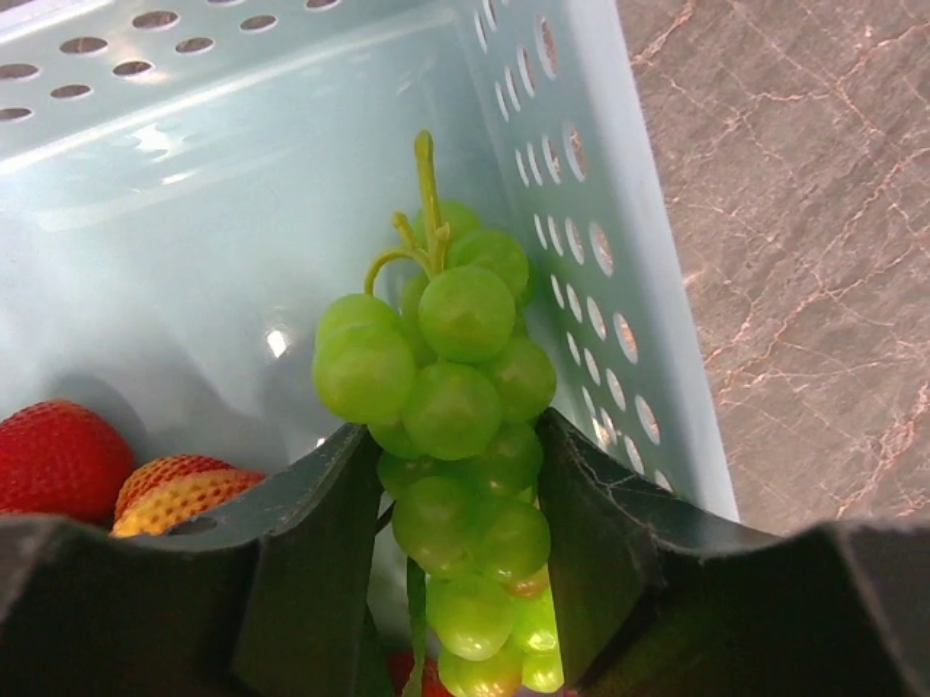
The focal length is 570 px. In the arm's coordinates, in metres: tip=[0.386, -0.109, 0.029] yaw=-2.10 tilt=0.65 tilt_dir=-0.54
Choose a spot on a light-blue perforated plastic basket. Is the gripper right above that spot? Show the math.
Light-blue perforated plastic basket: at (208, 170)
Going straight down, the gripper lands at: (457, 414)
Offset right in the picture ≈ -0.066 m
Offset up in the picture ≈ 0.062 m
Picture right, in the arm's axes = (cos(yaw), sin(yaw)) = (cos(-2.10), sin(-2.10)) = (-0.505, -0.863)
Picture up, in the arm's axes = (-sin(yaw), cos(yaw)) = (0.863, -0.505)
Move = offset right × picture right + offset up × picture up = -0.066 × (-0.505, -0.863) + 0.062 × (0.863, -0.505) = (0.087, 0.026) m
Goal = tip + move = (0.386, -0.109) + (0.087, 0.026) = (0.473, -0.083) m
Distance to move = √(0.087² + 0.026²) = 0.091 m
Lined up (within 0.02 m)? 0.091 ≥ 0.02, so no
